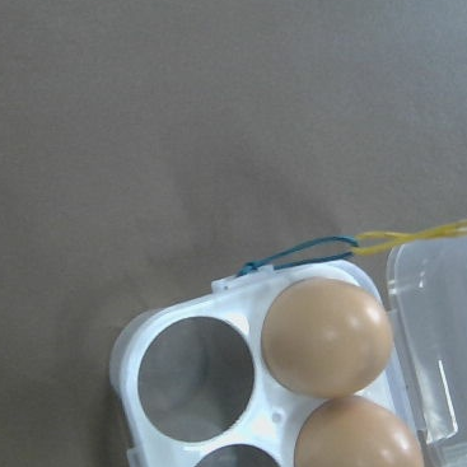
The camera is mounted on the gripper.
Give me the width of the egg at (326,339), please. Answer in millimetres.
45 millimetres
